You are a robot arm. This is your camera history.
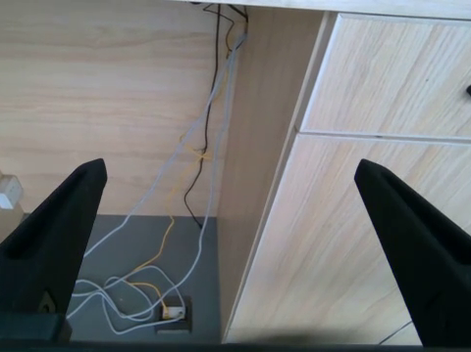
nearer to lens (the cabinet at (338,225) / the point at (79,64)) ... The cabinet at (338,225).
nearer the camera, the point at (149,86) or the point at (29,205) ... The point at (149,86).
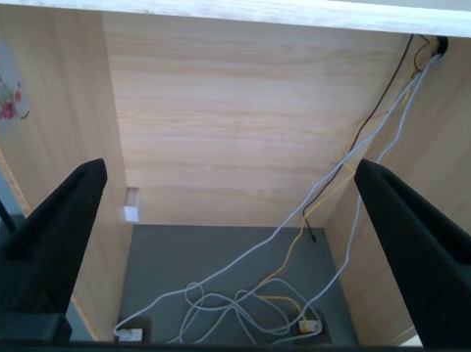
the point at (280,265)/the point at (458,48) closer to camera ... The point at (458,48).
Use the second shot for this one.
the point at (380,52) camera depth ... 85.7 cm.
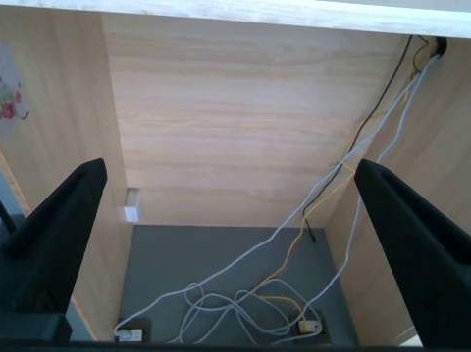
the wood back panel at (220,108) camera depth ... 91.4 cm.
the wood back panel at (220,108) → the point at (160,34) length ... 24.7 cm.
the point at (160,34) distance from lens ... 75.7 cm.
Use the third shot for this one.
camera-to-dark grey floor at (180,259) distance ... 117.6 cm.
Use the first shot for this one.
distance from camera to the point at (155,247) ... 119.9 cm.
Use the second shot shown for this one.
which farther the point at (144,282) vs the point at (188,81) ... The point at (144,282).
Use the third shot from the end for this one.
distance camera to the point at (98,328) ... 101.6 cm.
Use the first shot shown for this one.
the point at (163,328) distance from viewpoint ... 103.8 cm.
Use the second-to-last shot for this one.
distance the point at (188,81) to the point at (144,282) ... 68.6 cm.
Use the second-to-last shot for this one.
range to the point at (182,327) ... 103.6 cm.
